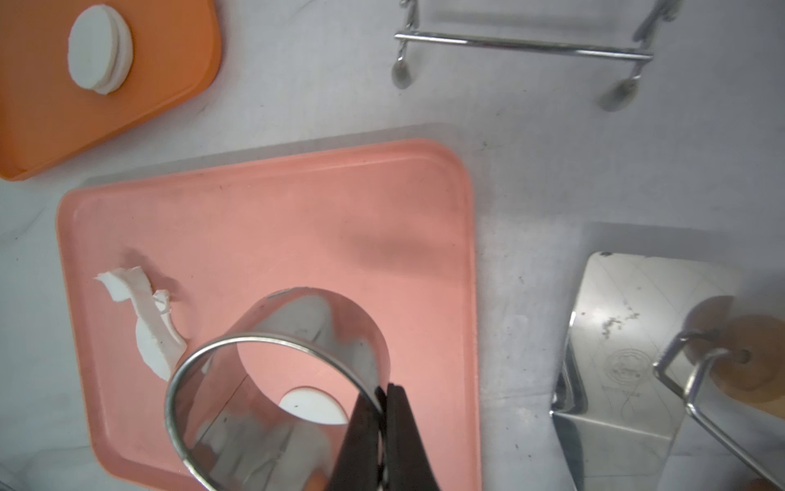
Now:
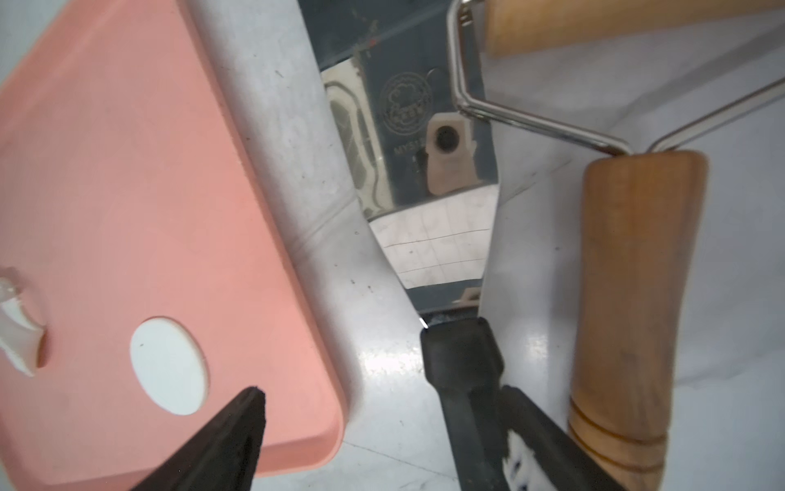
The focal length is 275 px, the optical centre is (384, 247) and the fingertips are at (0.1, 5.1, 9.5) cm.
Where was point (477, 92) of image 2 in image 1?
[696, 403]
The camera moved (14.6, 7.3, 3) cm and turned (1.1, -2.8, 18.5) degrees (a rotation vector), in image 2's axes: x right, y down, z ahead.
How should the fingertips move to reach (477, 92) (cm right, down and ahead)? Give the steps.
Match in image 1: (696, 403)
Lens distortion: small
Corrected for the turn = (696, 403) rotated by (-1.1, 2.8, -18.5) degrees = (769, 303)
Shift in x = 769 - 477 = 292 px
Pixels from centre = 769 - 384 = 385 px
Depth = (focal length × move right - pixels from centre × move ahead) / shift = (275 × 14.6 - 385 × 3) / 292 = (4015 - 1155) / 292 = 2860 / 292 = 9.8 cm
Right of the camera ≈ 3.3 cm
Down from the camera ≈ -5.1 cm
Offset = (right, down, depth) - fingertips = (3.3, -5.1, 9.8) - (0.1, 5.1, 9.5) = (3.2, -10.2, 0.3) cm
Between the fingers? no
